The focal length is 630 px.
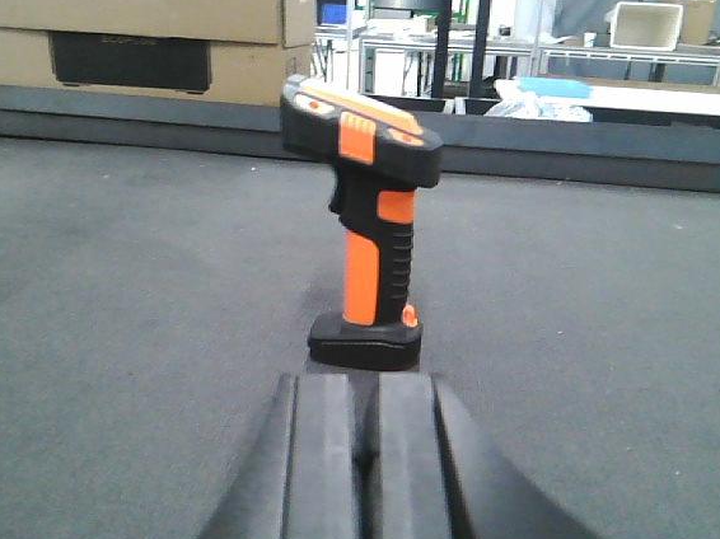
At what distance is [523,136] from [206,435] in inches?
26.78

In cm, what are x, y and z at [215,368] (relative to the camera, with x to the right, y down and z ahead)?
(-9.7, 6.6, 42.8)

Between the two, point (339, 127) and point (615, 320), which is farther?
point (615, 320)

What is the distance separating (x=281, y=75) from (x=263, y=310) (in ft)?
1.82

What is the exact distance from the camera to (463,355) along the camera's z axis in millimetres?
456

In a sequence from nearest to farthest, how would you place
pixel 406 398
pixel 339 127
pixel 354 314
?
pixel 406 398
pixel 339 127
pixel 354 314

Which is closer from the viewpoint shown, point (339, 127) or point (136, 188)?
point (339, 127)

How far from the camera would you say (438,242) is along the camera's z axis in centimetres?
66.1

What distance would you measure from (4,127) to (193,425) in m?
0.84

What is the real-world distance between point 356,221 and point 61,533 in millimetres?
230

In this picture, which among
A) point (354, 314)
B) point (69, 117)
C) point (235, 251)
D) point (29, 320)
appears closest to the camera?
point (354, 314)

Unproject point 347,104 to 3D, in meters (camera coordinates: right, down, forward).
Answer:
(-0.007, -0.100, 0.378)

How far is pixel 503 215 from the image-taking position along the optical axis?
75.1cm

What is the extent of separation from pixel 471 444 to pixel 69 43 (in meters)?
1.05

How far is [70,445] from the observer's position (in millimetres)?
352

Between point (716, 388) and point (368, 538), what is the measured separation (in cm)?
42.8

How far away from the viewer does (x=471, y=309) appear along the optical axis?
521mm

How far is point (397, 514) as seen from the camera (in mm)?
79

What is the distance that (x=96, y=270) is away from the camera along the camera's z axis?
56.3cm

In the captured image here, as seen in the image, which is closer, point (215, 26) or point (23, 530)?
point (23, 530)

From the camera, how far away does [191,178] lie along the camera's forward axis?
83.8 cm

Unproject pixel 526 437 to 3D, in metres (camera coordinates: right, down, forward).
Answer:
(0.097, 0.099, 0.373)

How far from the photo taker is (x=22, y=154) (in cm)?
92.1
